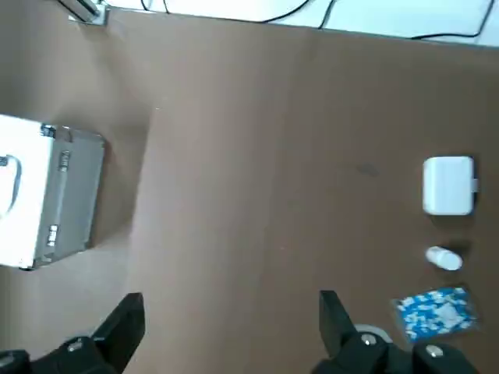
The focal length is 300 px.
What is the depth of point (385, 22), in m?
0.589
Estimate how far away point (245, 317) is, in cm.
61.7
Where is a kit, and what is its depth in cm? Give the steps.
Pixel: (47, 202)
Opposite edges: (53, 125), (53, 262)
Size in the image = 262 - 125 = 137 px
Physical size: about 24.0 cm
Distance from the camera = focal length * physical size / size in the image = 300 * 24.0 / 137 = 52.6 cm
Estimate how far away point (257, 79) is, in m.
0.605
